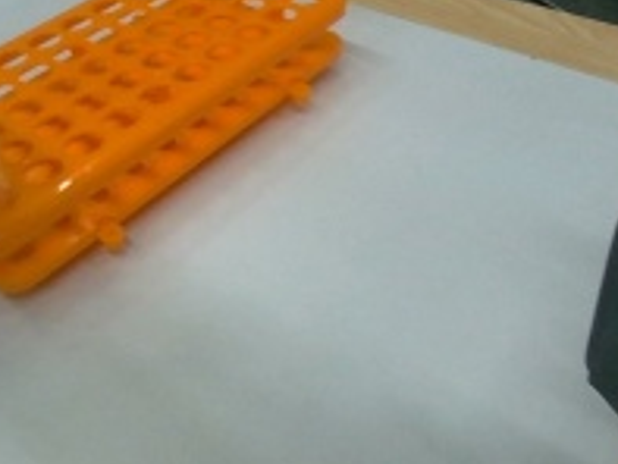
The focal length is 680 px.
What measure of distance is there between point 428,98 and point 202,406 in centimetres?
21.7

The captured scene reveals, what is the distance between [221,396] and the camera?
25.4cm

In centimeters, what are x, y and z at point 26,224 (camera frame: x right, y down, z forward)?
(-11.1, -0.3, 25.6)

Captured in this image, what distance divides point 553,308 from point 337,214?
9.8 centimetres

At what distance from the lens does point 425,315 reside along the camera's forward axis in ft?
0.922

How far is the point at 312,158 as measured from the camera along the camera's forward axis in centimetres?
34.9

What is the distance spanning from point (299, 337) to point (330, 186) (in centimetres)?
8.9

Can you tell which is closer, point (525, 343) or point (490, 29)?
point (525, 343)

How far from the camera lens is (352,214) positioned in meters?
0.320

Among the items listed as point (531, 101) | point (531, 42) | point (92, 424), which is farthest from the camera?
point (531, 42)

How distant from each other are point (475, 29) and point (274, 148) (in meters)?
0.196

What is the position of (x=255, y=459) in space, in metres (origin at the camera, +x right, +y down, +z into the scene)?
(-0.019, 0.078, 0.237)

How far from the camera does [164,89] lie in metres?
0.314

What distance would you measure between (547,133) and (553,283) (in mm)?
100

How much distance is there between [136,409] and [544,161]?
0.223 meters

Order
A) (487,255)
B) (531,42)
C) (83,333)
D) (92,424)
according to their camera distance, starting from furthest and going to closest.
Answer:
(531,42)
(487,255)
(83,333)
(92,424)

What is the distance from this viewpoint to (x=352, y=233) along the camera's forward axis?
31.2cm

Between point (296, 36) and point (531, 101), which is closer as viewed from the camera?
point (296, 36)

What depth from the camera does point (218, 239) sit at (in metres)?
0.310

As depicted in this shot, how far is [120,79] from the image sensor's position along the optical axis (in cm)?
32.3

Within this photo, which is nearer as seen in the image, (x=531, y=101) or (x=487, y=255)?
(x=487, y=255)

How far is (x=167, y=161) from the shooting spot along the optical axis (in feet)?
1.042

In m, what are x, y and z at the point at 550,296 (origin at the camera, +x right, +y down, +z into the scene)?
(0.094, 0.025, 0.288)
